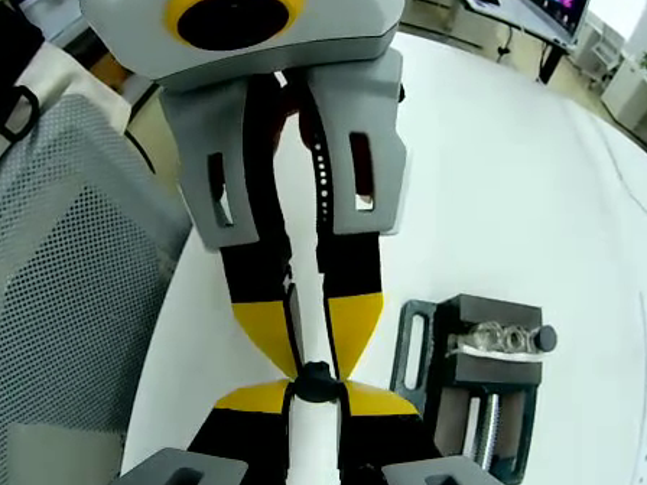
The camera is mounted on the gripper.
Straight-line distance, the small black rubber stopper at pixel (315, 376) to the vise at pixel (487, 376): 12.4 centimetres.
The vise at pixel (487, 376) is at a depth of 16.5 centimetres.
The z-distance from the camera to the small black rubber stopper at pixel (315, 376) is 11.8 centimetres.
